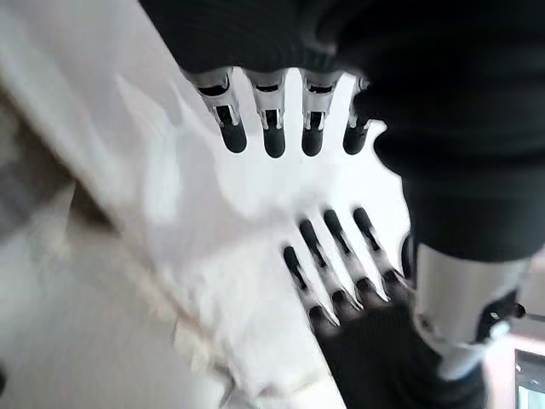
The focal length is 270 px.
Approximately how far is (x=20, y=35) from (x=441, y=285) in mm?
306

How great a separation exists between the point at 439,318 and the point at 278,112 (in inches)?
5.57

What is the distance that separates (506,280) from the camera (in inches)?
4.09

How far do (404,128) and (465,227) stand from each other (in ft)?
0.150

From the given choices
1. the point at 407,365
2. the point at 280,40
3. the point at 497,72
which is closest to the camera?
the point at 497,72

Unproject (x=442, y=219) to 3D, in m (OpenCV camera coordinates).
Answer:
(0.060, 0.000, 0.098)

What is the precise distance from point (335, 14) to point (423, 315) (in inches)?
5.51

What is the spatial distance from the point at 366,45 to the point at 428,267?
0.306ft

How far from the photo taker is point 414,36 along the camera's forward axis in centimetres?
6.2

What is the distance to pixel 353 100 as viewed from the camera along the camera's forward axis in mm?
88

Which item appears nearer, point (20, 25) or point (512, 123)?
point (512, 123)

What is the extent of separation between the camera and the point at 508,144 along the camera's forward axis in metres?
0.068

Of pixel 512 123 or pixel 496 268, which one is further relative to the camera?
pixel 496 268

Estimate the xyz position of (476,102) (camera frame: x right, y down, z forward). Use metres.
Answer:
(0.045, -0.027, 0.061)

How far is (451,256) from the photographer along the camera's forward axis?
10.7 centimetres

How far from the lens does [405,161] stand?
0.281 ft

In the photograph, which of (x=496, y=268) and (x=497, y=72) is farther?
(x=496, y=268)

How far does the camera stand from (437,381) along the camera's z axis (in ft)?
0.545

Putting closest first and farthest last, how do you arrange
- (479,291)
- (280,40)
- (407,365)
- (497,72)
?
(497,72) < (280,40) < (479,291) < (407,365)

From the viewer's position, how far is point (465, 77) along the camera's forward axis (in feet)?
0.197

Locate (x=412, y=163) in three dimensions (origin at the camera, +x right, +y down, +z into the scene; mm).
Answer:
(42, -18, 83)

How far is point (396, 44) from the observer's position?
6.5 centimetres
